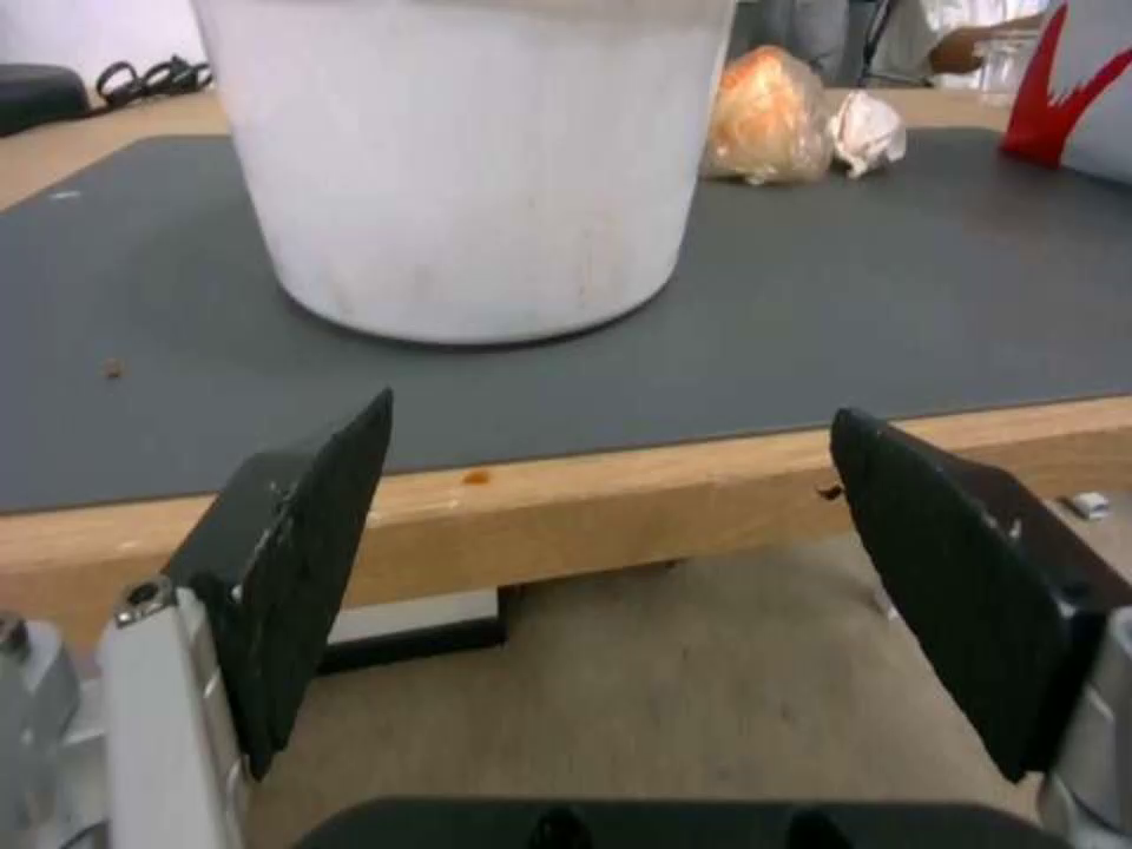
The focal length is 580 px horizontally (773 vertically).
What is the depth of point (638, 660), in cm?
109.5
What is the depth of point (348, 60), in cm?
16.2
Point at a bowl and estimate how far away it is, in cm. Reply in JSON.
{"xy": [473, 166], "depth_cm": 17.4}
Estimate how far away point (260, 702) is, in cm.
7.9
